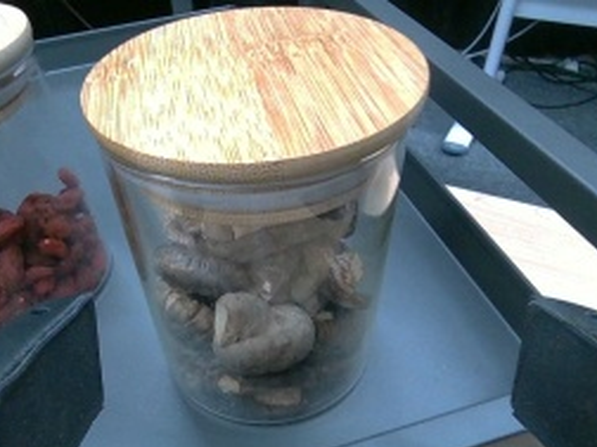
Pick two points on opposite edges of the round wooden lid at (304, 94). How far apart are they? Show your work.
Actual size ≈ 6.4 cm
Opposite edges: (81, 94), (425, 94)
Size in pixels = 425 − 81 = 344 px
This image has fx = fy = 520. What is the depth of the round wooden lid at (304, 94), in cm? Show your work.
Depth = focal length × actual size ÷ size in pixels = 520 × 6.4 ÷ 344 = 9.7 cm
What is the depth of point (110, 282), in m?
0.188
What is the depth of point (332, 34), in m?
0.110
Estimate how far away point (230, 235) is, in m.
0.096
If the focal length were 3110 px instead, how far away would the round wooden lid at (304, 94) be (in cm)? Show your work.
Depth = focal length × actual size ÷ size in pixels = 3110 × 6.4 ÷ 344 = 57.9 cm
